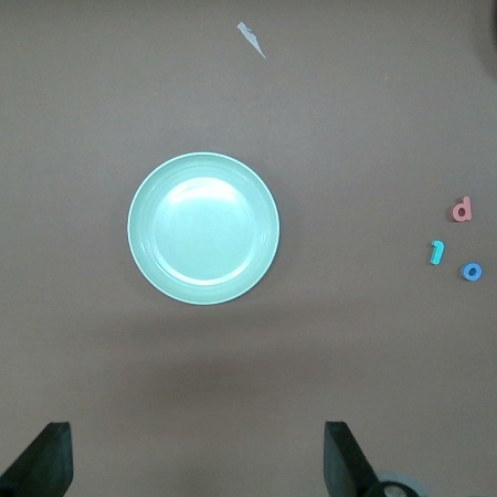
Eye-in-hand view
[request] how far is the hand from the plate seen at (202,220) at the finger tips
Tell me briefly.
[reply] Straight-line range from the fingertips to the plate seen at (202,220): 43.1 centimeters.
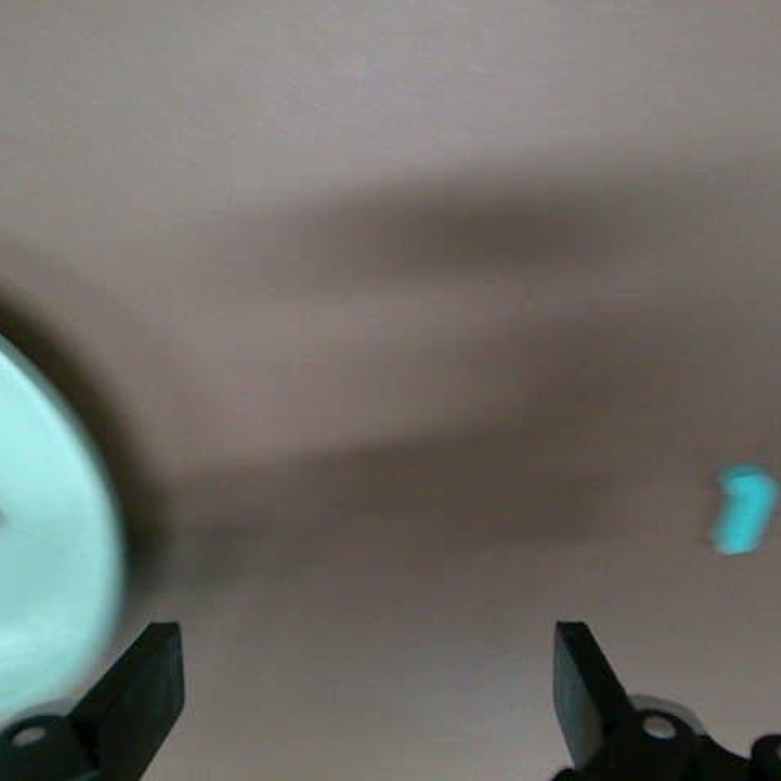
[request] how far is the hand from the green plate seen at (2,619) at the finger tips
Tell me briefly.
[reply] Straight-line range from the fingertips to the green plate seen at (2,619): 18.8 centimeters.
